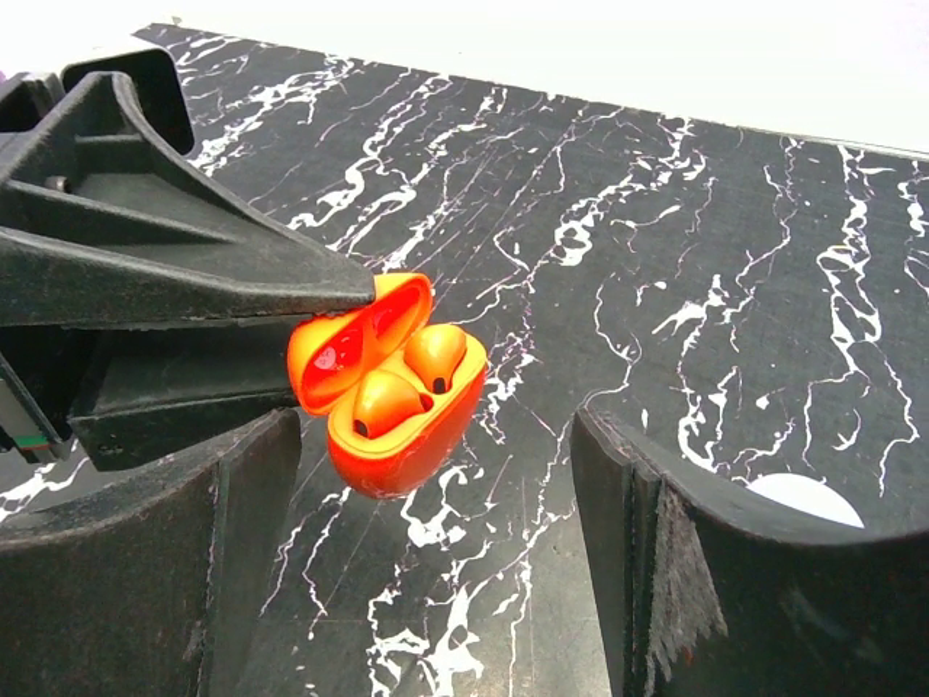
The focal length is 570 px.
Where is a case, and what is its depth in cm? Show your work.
Position in the image: (350, 369)
Opposite edges: (327, 426), (469, 335)
Size in pixels = √((469 - 327)² + (426 - 335)²) = 169 px
Actual size ≈ 4.2 cm
Distance = focal length × actual size / size in pixels = 570 × 4.2 / 169 = 14.2 cm
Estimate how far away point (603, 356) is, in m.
0.30
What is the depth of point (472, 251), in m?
0.36
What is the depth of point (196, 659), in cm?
8.8
